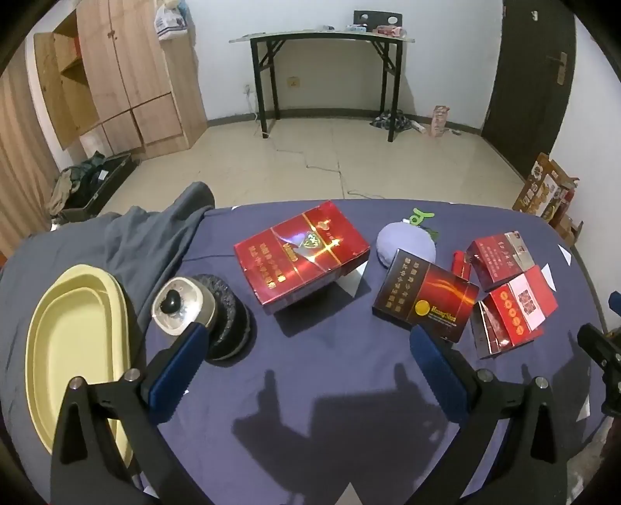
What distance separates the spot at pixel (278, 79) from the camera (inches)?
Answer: The camera is 56.2 inches from the spot at pixel (278, 79).
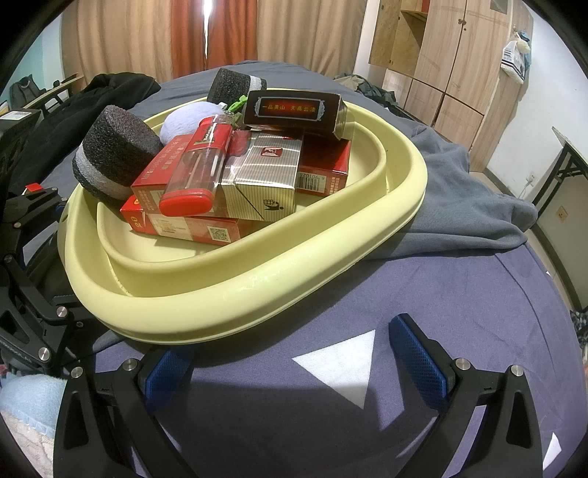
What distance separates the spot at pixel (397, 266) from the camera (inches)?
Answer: The camera is 5.3 inches from the spot at pixel (397, 266).
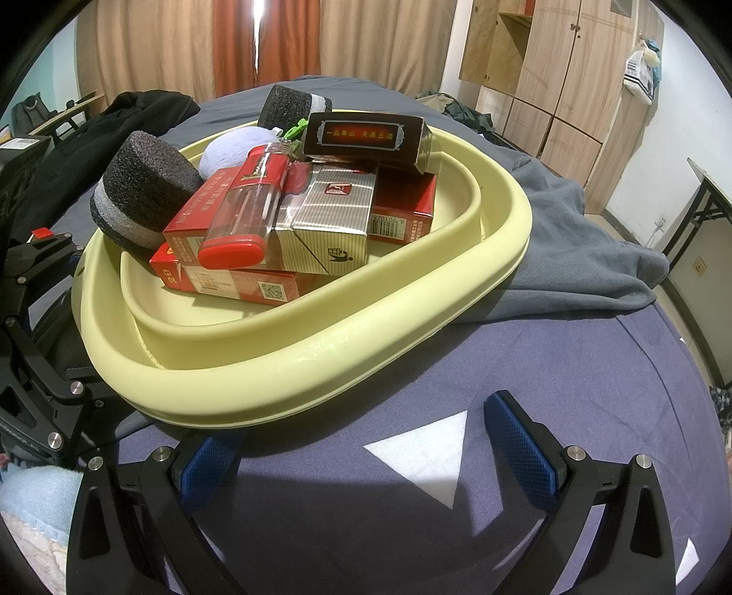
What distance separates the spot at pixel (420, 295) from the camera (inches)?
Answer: The camera is 3.3 inches from the spot at pixel (420, 295).
